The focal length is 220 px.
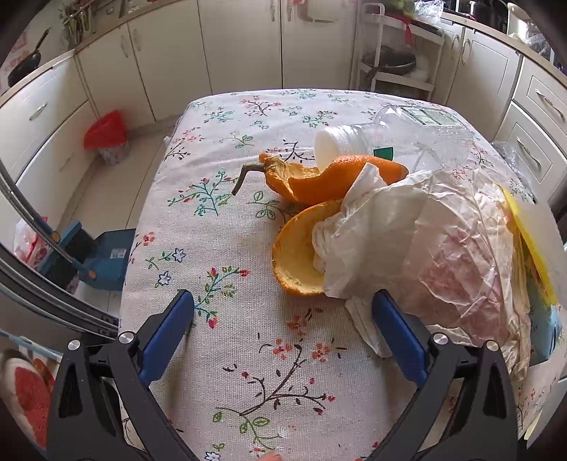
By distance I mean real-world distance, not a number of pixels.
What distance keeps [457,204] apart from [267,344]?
118 mm

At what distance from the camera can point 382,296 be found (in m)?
0.098

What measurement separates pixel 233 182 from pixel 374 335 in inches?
5.71

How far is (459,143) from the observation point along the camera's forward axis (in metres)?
0.139

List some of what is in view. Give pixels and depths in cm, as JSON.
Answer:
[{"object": "white cap", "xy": [327, 148], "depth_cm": 13.6}, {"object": "crumpled white plastic bag", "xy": [425, 248], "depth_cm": 8.7}, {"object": "red-lined bin", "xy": [106, 138], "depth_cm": 77.2}, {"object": "floral tablecloth", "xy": [220, 337], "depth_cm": 10.2}]

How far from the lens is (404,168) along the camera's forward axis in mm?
118

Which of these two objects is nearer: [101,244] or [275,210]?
[275,210]

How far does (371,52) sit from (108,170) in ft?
4.785

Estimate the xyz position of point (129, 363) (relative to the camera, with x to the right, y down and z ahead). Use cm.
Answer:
(-5.3, 4.6, 5.1)

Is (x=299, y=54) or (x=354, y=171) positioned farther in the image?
(x=299, y=54)

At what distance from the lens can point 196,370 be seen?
0.090 meters

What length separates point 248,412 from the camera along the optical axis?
79mm

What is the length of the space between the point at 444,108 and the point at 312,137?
12.90 inches

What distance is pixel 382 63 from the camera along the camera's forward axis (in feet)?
2.244

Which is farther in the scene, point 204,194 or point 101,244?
point 101,244

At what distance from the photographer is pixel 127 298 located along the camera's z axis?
4.33 inches

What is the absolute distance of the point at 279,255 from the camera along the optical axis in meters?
0.113

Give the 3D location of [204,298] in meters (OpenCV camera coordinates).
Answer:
(-0.044, 0.038, 0.115)
